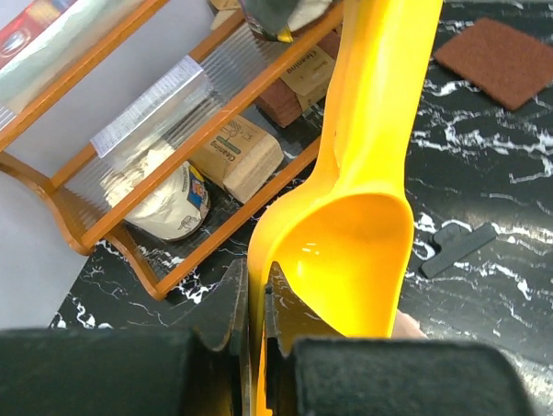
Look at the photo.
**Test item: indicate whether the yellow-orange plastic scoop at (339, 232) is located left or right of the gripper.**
right

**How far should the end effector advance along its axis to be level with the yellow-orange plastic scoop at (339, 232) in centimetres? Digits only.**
0.7

